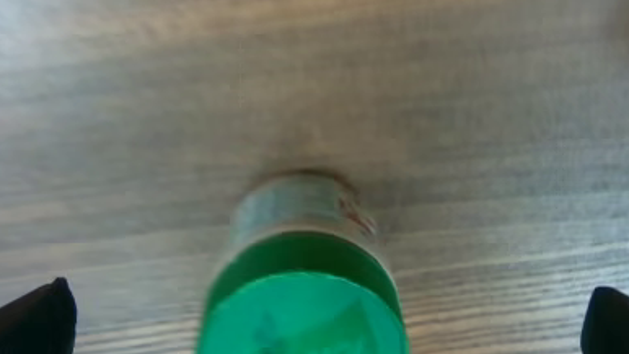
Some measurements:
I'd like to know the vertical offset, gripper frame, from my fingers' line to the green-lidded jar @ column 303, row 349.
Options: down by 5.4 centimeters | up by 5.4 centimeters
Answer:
down by 5.4 centimeters
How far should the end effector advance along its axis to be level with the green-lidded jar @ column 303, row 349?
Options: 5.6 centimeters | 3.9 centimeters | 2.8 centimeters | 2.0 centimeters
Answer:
3.9 centimeters
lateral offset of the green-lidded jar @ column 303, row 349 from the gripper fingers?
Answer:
Left by 0.7 centimeters.
